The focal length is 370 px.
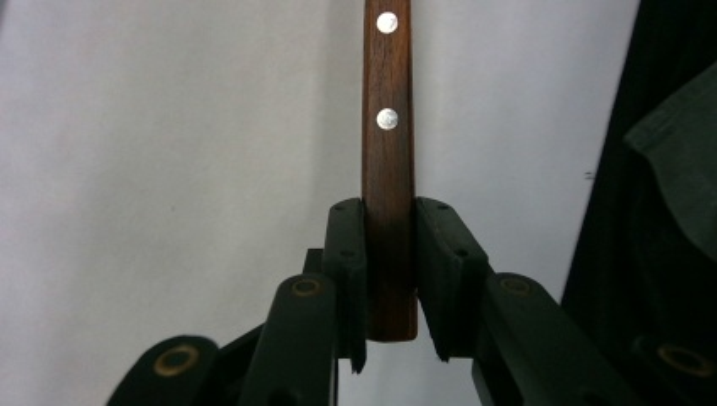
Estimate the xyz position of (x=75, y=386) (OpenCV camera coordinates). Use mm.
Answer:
(-103, 66, 132)

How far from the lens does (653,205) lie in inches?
7.44

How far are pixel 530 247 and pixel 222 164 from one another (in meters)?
0.115

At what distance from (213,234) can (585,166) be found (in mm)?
137

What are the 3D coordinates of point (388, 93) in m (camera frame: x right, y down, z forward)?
(0.007, -0.026, 0.087)

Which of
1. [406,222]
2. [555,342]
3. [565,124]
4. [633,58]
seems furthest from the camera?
[633,58]

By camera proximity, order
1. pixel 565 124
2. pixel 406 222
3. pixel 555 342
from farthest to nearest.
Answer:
pixel 565 124, pixel 406 222, pixel 555 342

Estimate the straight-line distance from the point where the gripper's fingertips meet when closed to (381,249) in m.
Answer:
0.026

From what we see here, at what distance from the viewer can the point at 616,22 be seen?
133mm

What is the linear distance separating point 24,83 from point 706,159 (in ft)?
0.995

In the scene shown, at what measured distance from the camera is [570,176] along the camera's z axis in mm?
132

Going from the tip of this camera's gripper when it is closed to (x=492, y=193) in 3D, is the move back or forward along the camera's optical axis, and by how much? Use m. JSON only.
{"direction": "forward", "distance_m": 0.019}

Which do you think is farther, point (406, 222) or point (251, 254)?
point (251, 254)

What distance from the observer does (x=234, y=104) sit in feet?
0.435

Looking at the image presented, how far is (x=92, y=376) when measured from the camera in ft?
0.434

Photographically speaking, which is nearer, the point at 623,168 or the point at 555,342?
the point at 555,342

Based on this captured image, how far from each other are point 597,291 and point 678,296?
39mm

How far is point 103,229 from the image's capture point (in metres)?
0.133

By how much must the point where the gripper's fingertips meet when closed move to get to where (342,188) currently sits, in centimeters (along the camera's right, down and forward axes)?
(-1.5, -1.3, 1.9)

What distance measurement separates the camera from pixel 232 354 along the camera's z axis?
0.200ft

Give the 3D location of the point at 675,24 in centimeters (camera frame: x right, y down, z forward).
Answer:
(16.2, -9.1, 18.6)

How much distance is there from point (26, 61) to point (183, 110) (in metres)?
0.060

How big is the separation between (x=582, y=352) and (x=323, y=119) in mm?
106

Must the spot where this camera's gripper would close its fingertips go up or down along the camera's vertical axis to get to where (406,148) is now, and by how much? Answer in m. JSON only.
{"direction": "up", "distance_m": 0.021}

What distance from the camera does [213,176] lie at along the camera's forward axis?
5.22 inches

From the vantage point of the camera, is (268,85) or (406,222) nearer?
(406,222)

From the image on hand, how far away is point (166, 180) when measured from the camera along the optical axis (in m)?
0.133
